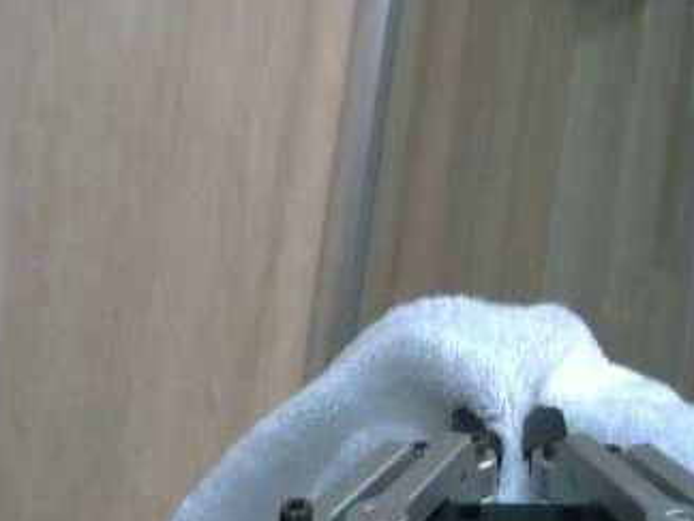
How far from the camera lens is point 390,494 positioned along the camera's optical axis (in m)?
0.14

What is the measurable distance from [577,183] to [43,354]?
0.47 meters

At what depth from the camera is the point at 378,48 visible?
784 mm

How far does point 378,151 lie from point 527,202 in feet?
0.59

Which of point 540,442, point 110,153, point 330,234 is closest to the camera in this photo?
point 540,442

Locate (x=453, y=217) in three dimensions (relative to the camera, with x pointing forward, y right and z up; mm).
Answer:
(742, 115, 34)

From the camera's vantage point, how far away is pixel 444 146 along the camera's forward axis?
0.75 meters

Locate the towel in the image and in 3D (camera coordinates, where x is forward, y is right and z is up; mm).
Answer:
(474, 354), at (187, 35, -19)

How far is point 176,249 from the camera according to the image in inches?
25.09

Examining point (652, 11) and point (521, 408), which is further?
point (652, 11)

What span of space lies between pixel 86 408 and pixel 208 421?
0.447 feet

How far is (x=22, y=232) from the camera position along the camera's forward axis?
52.6 centimetres

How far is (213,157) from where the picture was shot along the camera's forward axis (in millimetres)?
653

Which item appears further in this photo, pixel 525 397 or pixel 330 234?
pixel 330 234

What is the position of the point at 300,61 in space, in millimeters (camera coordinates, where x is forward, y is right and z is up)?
(730, -44, 154)

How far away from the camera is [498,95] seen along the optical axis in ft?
2.36

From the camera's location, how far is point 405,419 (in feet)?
0.62

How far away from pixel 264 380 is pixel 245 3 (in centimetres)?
29.0
